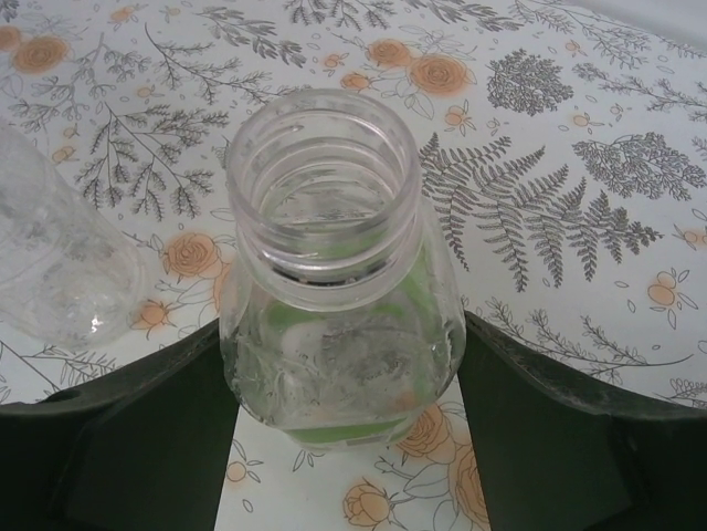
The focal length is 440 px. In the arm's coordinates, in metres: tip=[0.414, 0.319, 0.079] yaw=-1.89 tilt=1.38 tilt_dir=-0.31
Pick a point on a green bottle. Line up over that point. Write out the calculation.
Green bottle: at (344, 333)
Where the gripper would land: (356, 372)
Error right in the picture ≈ 0.001 m
Error up in the picture ≈ -0.025 m (measured in the arm's xy plane; from this camera angle, the point appears above the landing spot)
Picture right, in the arm's axes = (cos(yaw), sin(yaw)) = (cos(-1.89), sin(-1.89)) = (-0.314, -0.949)
Picture up, in the arm's axes = (-sin(yaw), cos(yaw)) = (0.949, -0.314)
Move = error right × picture right + error up × picture up = 0.001 × (-0.314, -0.949) + (-0.025) × (0.949, -0.314) = (-0.024, 0.007) m
New position = tip + move = (0.414, 0.319) + (-0.024, 0.007) = (0.390, 0.326) m
Distance to move = √((-0.024)² + 0.007²) = 0.025 m
Lined up to begin with (within 0.02 m)? 0.025 ≥ 0.02, so no
